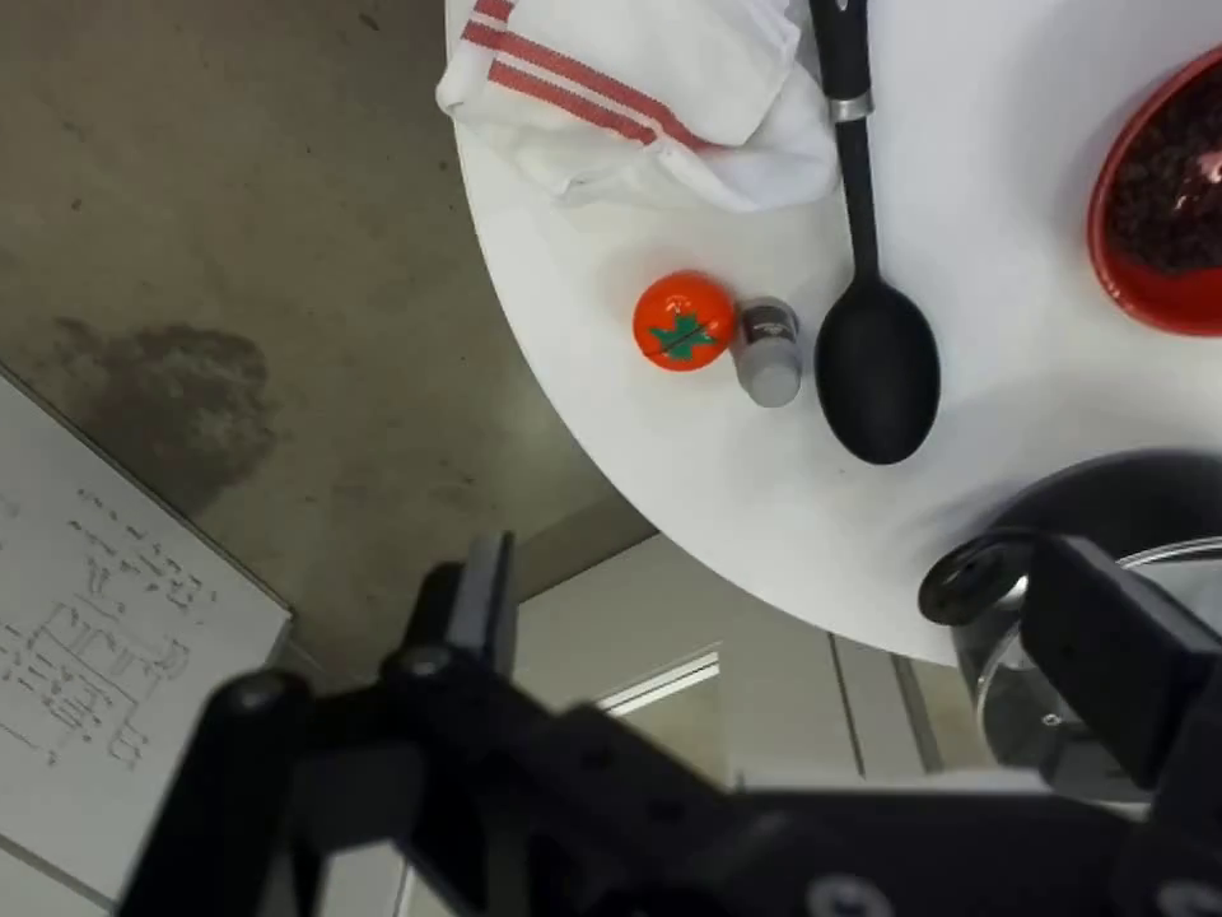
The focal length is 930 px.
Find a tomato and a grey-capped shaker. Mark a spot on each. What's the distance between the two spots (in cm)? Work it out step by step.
Tomato: pixel (685, 320), depth ≈ 53.7 cm
Grey-capped shaker: pixel (768, 354), depth ≈ 52.2 cm
Gap in the image plane ≈ 5.0 cm
Depth gap = 53.7 − 52.2 = 1.5 cm
Total distance = √(gap in the image plane² + depth gap²) = √(5.0² + 1.5²) = 5.2 cm
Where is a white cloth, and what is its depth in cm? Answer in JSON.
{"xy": [653, 88], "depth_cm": 47.9}
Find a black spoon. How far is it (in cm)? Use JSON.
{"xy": [880, 369], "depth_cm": 54.4}
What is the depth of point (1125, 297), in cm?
50.2
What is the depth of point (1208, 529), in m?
0.538
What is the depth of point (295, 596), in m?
1.820
